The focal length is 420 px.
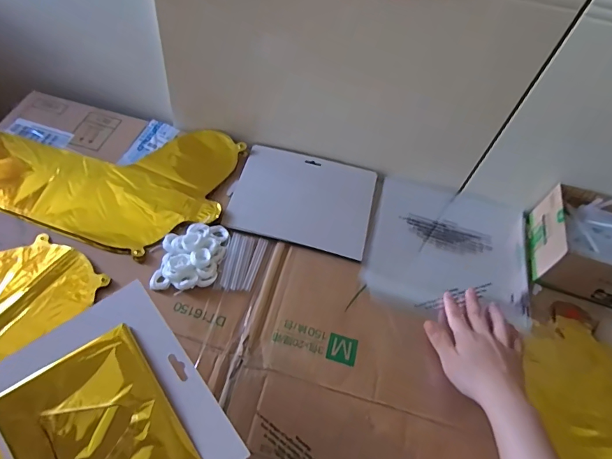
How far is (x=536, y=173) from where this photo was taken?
62.6 centimetres

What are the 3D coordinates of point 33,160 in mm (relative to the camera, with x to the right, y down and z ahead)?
(-400, -100, 589)

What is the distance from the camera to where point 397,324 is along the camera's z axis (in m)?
0.518

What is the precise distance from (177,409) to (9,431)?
137 mm

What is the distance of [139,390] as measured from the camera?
1.119 ft

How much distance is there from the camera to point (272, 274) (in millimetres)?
533

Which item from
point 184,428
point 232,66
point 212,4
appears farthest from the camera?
point 232,66

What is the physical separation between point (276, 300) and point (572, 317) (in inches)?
14.96

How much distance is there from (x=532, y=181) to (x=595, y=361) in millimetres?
248

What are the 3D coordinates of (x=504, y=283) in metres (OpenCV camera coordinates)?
(0.256, 0.073, 0.579)

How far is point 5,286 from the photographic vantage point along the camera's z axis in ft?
1.517

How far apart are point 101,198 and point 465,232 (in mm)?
509

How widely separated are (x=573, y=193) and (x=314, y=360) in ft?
1.379

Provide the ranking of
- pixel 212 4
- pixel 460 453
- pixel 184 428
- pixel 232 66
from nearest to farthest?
pixel 184 428, pixel 460 453, pixel 212 4, pixel 232 66

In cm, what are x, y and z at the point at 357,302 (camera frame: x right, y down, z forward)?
(6.1, 9.2, 52.8)

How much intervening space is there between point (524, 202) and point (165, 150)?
0.537 metres

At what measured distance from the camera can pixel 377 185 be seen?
0.654 metres

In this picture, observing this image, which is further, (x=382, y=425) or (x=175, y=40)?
(x=175, y=40)

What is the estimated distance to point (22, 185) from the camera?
562 millimetres

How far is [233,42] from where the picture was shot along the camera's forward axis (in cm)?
59.2

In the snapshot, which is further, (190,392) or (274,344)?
(274,344)

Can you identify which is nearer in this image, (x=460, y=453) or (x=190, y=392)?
(x=190, y=392)

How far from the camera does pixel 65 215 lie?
21.09 inches
